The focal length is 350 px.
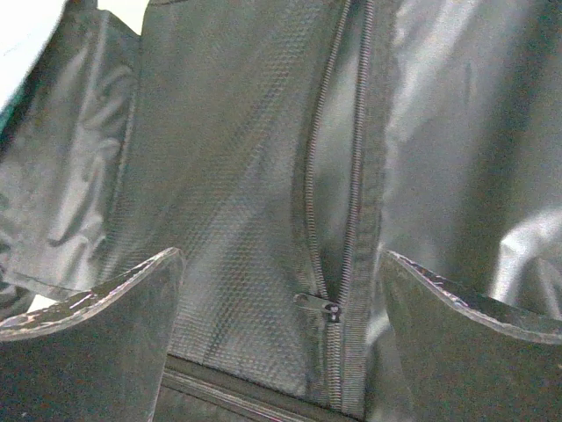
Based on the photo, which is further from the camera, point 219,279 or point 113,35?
point 113,35

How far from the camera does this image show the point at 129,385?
0.10 meters

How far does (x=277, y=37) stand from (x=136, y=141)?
157 mm

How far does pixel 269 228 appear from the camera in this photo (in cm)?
23.0

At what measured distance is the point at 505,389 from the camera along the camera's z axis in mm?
66

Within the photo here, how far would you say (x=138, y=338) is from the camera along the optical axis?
10.2cm

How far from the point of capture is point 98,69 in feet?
0.99

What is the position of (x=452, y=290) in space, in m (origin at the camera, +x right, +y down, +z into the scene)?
(0.047, 0.021, 0.095)

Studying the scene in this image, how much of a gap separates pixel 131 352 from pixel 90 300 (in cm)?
2.0

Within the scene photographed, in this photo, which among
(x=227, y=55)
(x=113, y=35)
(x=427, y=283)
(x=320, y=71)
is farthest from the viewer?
(x=113, y=35)

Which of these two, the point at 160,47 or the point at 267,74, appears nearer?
the point at 267,74

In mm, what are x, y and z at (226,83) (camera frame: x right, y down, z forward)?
(-45, -103, 268)

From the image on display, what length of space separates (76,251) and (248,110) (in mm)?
199

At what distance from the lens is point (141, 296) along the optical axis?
0.344ft

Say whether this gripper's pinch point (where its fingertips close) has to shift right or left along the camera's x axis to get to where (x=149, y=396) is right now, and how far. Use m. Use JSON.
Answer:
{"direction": "left", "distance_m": 0.042}

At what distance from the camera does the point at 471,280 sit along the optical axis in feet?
0.61

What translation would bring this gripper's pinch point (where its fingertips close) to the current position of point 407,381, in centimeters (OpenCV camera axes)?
(4.4, 3.9, -3.1)

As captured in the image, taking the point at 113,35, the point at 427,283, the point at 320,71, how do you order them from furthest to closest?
the point at 113,35
the point at 320,71
the point at 427,283

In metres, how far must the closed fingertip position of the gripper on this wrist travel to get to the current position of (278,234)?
0.08

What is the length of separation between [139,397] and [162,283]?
0.04m

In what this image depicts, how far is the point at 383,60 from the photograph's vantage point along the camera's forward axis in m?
0.21

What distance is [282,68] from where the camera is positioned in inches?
9.44

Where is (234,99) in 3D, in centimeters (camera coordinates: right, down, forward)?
(-3.8, -8.7, 25.9)

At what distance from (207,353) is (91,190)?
0.598 feet

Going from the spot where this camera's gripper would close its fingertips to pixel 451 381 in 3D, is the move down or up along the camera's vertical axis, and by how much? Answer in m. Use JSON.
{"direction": "down", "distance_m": 0.023}

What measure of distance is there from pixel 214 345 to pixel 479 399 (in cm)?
18.4
